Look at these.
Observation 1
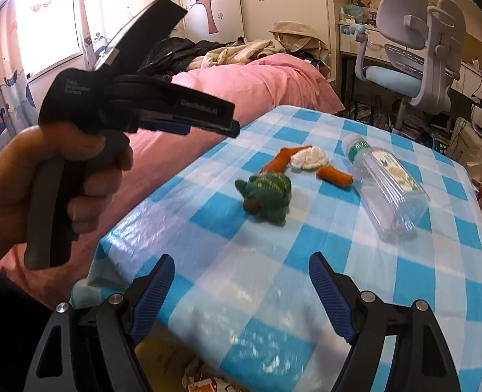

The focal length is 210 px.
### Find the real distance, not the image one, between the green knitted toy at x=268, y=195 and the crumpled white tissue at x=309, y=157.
11.0 cm.

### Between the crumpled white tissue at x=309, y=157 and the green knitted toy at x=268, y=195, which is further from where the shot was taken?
The crumpled white tissue.

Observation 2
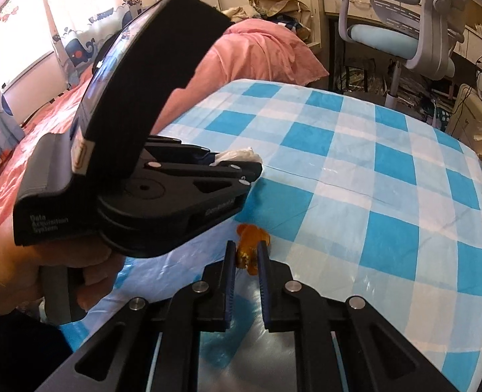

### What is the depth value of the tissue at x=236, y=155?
16.9 cm.

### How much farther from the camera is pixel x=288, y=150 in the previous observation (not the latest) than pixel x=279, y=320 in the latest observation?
22.9 cm.

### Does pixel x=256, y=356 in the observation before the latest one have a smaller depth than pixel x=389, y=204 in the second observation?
Yep.

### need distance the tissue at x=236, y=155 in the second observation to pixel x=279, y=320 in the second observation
13.2 cm.

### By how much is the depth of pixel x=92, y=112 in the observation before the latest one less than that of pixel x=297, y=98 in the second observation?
21.9 cm.

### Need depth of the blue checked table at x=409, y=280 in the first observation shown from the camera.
13.7 cm.

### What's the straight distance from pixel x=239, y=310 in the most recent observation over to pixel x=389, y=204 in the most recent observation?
16.1 cm.

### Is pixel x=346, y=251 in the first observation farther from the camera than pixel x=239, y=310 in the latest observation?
Yep.

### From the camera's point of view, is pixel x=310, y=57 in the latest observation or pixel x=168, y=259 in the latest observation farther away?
Pixel x=310, y=57 in the latest observation.

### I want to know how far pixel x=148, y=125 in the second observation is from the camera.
6.1 cm.

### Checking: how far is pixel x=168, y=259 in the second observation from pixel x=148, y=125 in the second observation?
13.0 cm.

